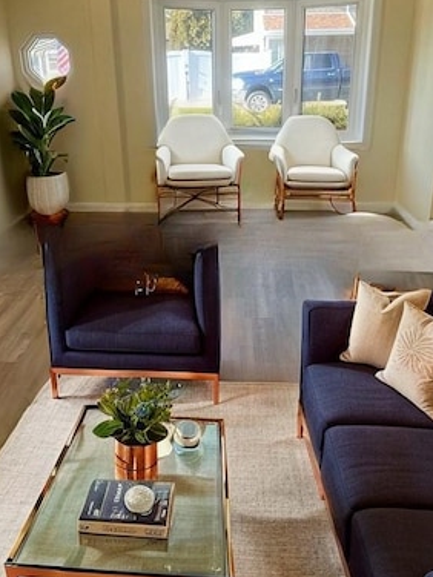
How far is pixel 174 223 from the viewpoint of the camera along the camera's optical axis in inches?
201

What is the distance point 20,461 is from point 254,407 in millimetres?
1018

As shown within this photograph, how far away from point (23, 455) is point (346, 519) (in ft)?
4.33

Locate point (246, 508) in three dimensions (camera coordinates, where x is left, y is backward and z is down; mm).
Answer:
(-102, -1987, 774)

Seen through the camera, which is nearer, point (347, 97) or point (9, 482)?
point (9, 482)

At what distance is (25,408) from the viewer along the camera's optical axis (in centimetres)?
250

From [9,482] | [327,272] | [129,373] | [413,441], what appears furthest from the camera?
[327,272]

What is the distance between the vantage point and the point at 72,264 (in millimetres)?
2517

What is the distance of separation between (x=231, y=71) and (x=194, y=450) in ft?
14.8

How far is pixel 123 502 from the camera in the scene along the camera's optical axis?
1.50 m

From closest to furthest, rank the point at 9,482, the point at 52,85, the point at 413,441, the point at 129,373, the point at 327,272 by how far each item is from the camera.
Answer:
the point at 413,441 < the point at 9,482 < the point at 129,373 < the point at 327,272 < the point at 52,85

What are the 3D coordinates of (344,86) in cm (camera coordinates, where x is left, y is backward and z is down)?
(-126, -525, -202)

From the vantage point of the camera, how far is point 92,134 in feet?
17.0

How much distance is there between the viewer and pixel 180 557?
141 cm

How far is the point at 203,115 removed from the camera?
513cm

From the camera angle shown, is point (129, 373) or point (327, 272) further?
point (327, 272)

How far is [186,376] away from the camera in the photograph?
246cm

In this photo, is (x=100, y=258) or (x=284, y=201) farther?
(x=284, y=201)

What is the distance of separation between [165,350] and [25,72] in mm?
3818

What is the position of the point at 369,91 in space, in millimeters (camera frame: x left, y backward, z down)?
(-1441, -5048, -1894)

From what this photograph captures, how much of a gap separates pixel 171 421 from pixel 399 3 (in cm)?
451

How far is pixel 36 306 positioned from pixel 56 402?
110cm

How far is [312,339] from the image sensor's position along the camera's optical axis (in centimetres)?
217
